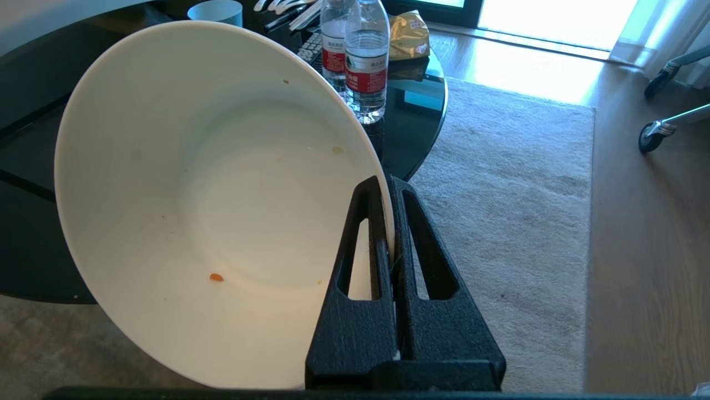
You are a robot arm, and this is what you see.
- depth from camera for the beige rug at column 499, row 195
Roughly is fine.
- 106 cm.
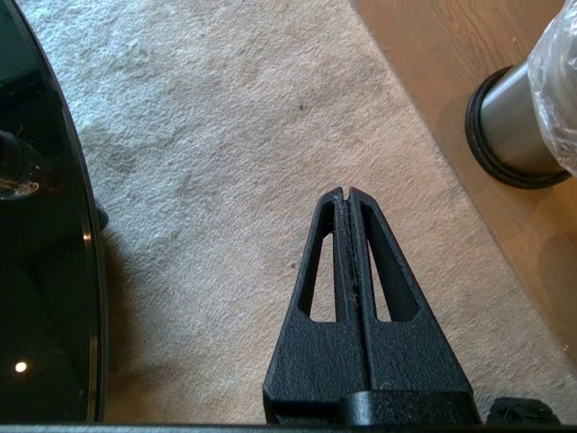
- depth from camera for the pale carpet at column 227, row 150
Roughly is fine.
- 71 cm.
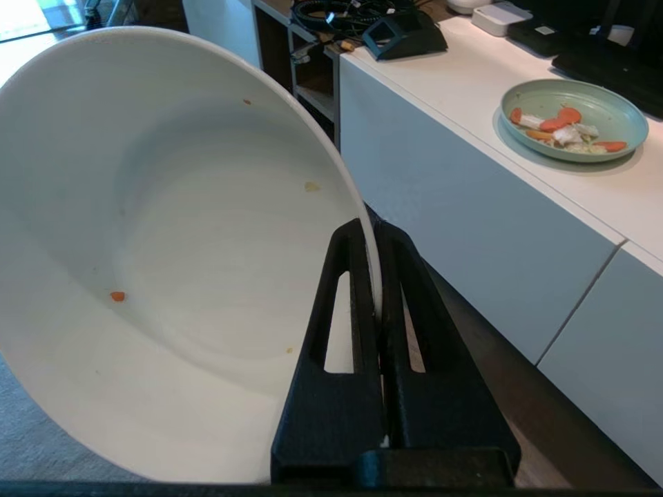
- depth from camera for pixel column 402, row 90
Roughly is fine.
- 75 cm.
